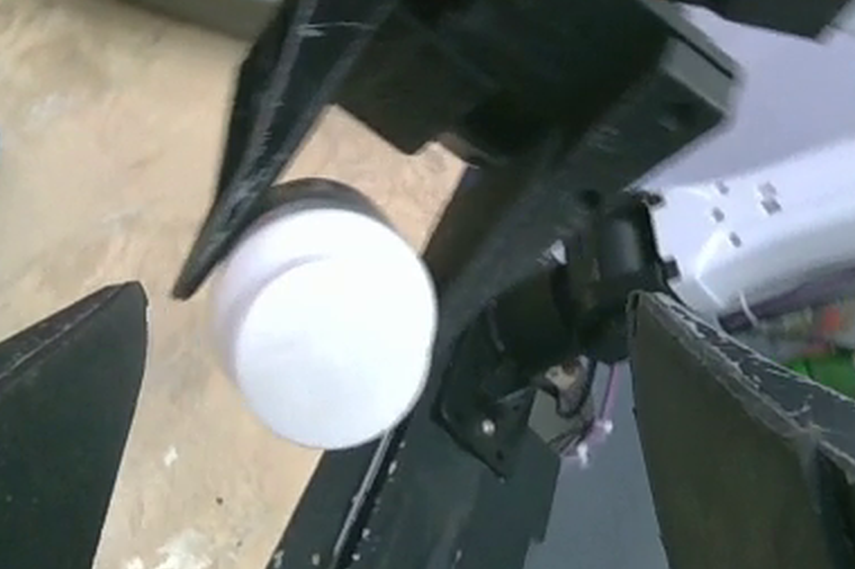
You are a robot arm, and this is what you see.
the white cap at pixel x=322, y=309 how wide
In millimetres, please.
Best guess: 45 mm.

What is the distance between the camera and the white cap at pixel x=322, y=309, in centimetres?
17.1 cm or so.

